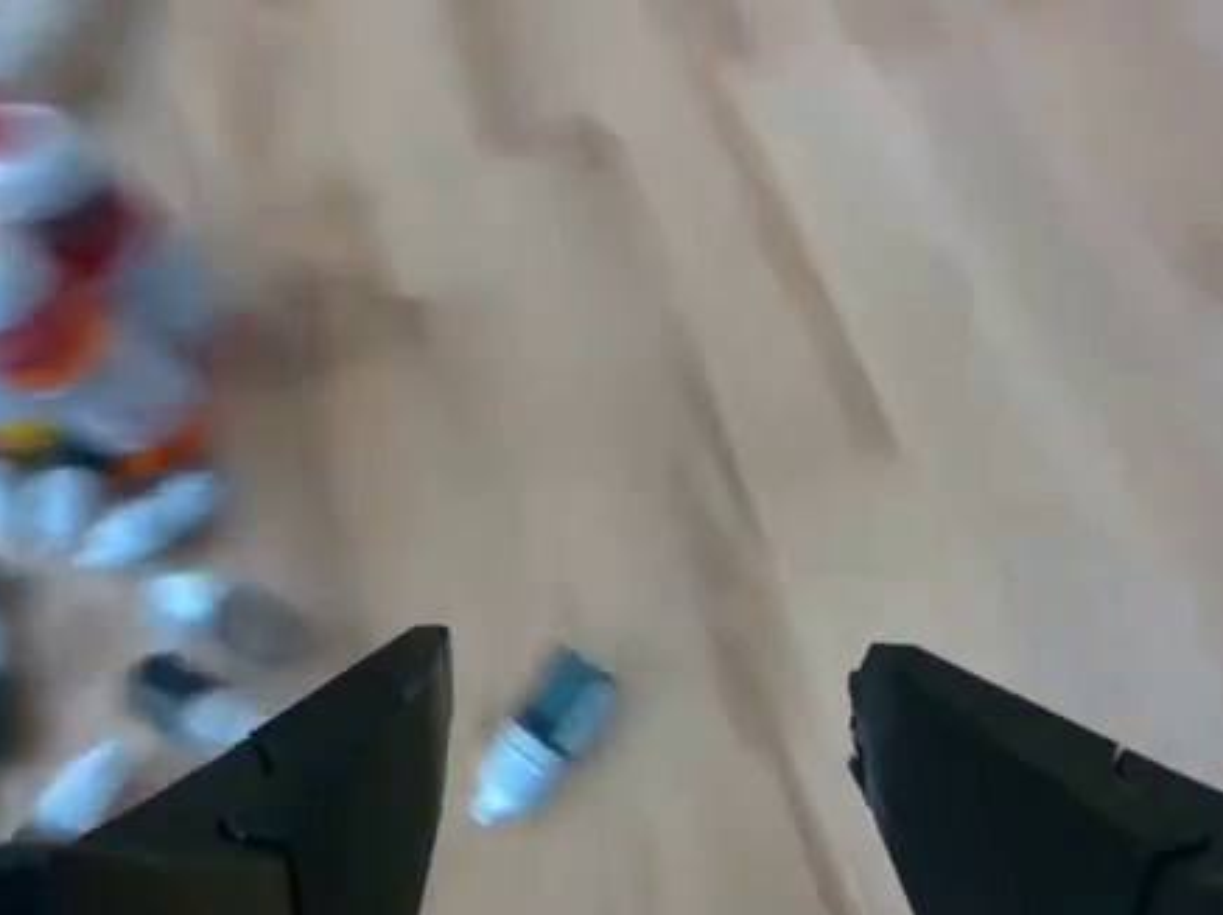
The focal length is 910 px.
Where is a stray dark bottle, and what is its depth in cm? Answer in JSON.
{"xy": [538, 734], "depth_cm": 23.2}
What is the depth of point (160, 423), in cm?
26.8
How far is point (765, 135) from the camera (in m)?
0.327
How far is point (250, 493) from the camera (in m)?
0.311
